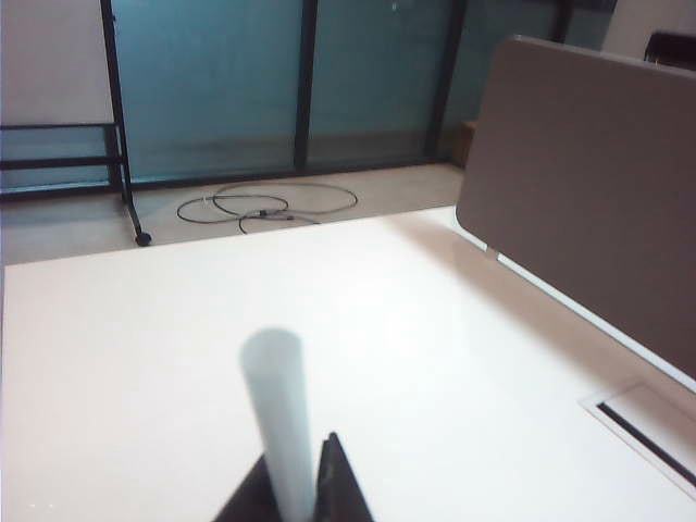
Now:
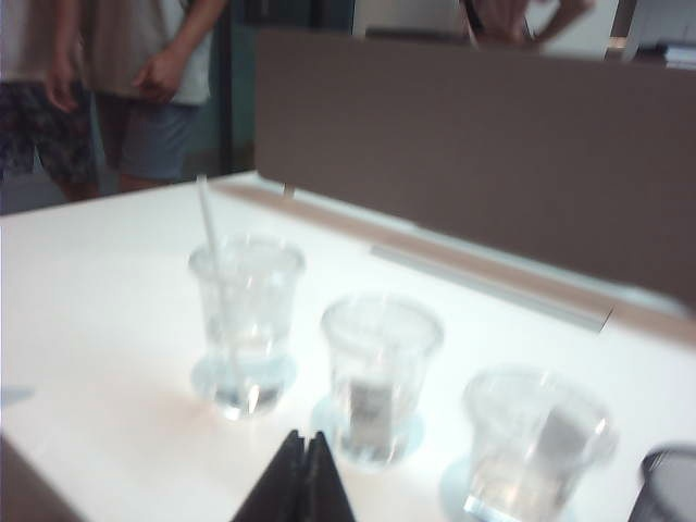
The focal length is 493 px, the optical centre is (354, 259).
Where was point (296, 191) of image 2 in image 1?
[501, 256]
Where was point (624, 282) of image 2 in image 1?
out of view
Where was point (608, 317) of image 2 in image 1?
out of view
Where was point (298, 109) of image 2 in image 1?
[530, 156]
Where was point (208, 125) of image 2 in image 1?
[420, 106]
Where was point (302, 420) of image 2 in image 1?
out of view
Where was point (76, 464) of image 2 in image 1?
out of view
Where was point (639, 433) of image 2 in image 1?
out of view
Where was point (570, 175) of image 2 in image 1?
out of view
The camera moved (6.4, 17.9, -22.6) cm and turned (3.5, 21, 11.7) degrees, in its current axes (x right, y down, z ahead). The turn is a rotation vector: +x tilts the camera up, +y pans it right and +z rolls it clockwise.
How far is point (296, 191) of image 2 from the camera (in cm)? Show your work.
Match in image 1: (501, 256)
Lens distortion: small
Corrected for the turn = (501, 256) rotated by (-3.5, -21, -11.7) degrees = (317, 275)
Disparity in y = 275 - 191 = 84 px
Pixels from centre = 275 - 259 = 16 px
Depth = (focal length * move down - pixels from centre * move ahead) / disparity = (493 * 17.9 - 16 * (-22.6)) / 84 = (8824.7 - (-361.6)) / 84 = 9186.3 / 84 = 109.4 cm
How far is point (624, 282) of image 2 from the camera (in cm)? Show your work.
Match in image 1: out of view, so can't triangulate
Depth ~ 74.1 cm
